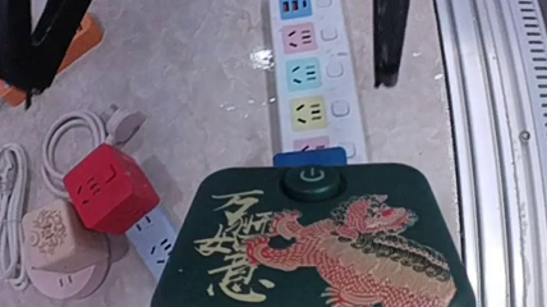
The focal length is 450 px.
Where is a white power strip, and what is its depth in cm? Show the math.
Position in the image: (320, 109)
Edge pixels: (276, 78), (353, 70)
Apparent size = sqrt((353 - 276)**2 + (78 - 70)**2) = 77 px
Physical size ~ 7.6 cm
Distance = focal length * physical size / apparent size = 450 * 7.6 / 77 = 44.4 cm
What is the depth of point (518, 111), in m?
0.438
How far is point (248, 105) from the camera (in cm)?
47.4
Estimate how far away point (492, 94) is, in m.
0.449
